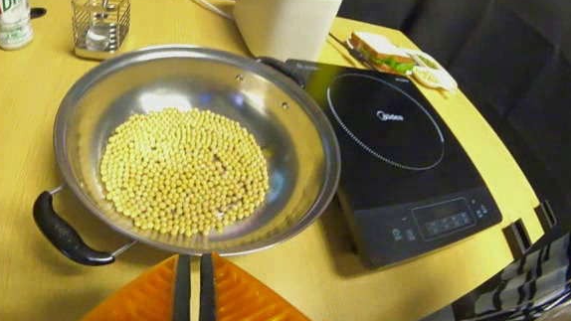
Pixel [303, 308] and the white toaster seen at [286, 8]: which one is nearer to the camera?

pixel [303, 308]

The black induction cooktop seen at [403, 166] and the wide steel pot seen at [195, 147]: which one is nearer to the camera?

the wide steel pot

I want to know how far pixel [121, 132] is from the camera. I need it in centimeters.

about 29.7cm

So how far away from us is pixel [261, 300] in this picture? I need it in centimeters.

about 11.2cm

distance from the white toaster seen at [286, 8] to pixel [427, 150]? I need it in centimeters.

about 31.1cm

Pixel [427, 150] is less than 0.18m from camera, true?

no

